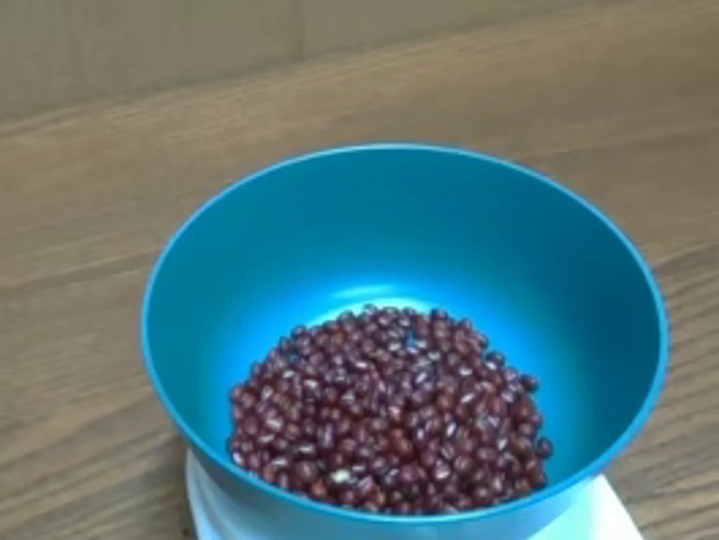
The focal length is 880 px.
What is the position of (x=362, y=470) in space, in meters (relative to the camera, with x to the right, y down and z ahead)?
(0.000, 0.068, 0.296)

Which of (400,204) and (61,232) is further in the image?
(61,232)

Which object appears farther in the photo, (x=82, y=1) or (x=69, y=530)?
(x=82, y=1)

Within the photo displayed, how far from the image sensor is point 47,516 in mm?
343

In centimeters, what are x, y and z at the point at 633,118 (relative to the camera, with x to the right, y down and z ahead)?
(16.5, -9.1, 56.0)

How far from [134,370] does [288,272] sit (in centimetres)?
9.8

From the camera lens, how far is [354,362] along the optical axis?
1.088 feet

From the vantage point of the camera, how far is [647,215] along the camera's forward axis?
0.49 metres

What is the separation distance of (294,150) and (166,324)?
25.6 cm

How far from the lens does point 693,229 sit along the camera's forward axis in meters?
0.48

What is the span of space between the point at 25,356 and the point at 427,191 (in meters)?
0.21

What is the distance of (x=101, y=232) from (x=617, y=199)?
0.28 metres

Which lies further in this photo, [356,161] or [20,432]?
[20,432]

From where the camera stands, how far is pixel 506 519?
237 millimetres

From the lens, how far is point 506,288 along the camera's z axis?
1.176 feet

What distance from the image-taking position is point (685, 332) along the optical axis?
426 millimetres

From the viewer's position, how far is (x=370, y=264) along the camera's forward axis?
1.218ft

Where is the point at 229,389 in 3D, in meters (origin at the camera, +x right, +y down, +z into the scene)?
(-0.051, 0.046, 0.335)

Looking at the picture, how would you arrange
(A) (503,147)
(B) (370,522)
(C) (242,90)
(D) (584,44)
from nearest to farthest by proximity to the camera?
1. (B) (370,522)
2. (A) (503,147)
3. (C) (242,90)
4. (D) (584,44)

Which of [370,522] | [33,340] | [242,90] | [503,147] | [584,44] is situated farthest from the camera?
[584,44]

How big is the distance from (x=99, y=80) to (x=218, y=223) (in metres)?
0.29

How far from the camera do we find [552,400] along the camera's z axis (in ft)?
1.09

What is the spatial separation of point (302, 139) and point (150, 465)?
0.25 metres
